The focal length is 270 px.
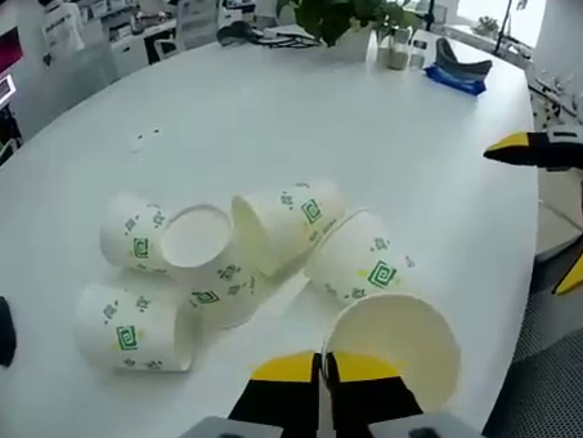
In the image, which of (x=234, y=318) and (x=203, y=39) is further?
(x=203, y=39)

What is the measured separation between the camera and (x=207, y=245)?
0.555 feet

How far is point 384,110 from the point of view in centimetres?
46.4

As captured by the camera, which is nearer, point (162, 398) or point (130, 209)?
point (162, 398)

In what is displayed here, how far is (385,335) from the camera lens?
130 millimetres

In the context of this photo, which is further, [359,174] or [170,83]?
[170,83]

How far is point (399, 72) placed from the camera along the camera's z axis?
2.072 ft

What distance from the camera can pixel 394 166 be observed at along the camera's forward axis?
0.348 m

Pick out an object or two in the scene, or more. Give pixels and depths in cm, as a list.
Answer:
- round white table (290, 110): 46.3 cm
- potted plant (340, 0): 50.1 cm

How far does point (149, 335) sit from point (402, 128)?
1.487ft

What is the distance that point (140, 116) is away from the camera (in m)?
0.500

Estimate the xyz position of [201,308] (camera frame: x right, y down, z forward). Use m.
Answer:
(-0.070, 0.067, 0.193)

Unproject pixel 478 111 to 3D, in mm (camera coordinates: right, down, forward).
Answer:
(429, -259, 493)

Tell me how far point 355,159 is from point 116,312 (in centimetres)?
32.9

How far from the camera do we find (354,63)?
2.189 ft

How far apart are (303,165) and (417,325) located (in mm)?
269

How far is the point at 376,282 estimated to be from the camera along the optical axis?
17.9cm

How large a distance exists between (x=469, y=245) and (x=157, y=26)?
334.8 centimetres
